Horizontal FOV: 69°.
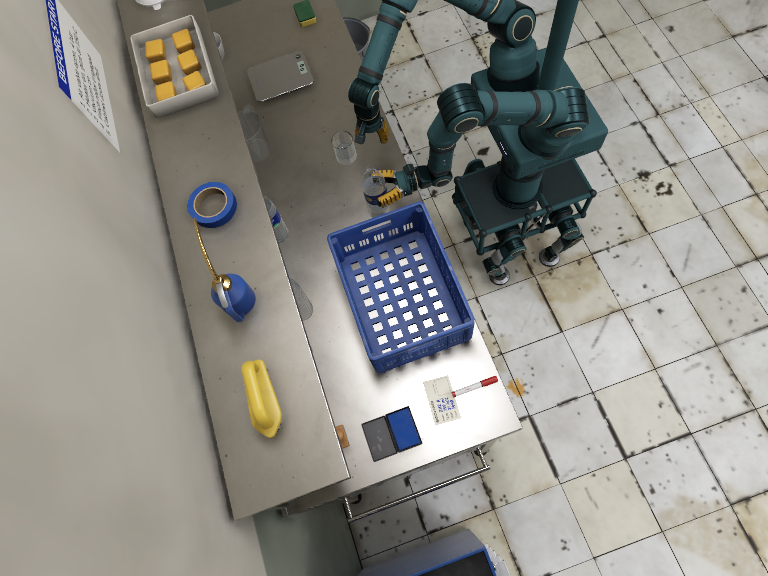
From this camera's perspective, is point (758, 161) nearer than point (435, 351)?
No

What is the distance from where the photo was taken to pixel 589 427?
235.3cm

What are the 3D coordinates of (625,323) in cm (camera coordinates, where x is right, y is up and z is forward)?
(108.8, -16.0, 249.6)

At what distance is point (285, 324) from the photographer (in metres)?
1.21

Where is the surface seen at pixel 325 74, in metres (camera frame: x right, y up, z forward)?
(-0.214, 0.782, 2.030)

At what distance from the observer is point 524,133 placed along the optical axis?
1.68m

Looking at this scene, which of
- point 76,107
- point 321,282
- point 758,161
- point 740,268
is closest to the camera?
point 76,107

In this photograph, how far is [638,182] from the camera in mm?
2740

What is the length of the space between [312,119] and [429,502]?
1593 mm

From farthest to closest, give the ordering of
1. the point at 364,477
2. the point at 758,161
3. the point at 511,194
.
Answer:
the point at 758,161, the point at 511,194, the point at 364,477

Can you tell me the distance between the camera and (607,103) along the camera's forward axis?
292.3 centimetres

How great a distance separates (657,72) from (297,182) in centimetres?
221.0

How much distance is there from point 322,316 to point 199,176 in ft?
1.81

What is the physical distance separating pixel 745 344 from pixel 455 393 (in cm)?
162.0

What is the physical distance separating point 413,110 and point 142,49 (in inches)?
68.17

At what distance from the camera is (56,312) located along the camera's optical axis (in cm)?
75.4

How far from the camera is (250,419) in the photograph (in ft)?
3.76

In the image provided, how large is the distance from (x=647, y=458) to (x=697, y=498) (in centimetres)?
22.7

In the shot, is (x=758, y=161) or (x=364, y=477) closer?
(x=364, y=477)

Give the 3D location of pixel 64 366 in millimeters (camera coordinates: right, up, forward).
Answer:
(-419, -103, 727)

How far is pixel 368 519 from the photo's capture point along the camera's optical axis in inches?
90.95

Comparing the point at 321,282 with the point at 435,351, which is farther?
the point at 321,282

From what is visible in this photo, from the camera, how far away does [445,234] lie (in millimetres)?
2744
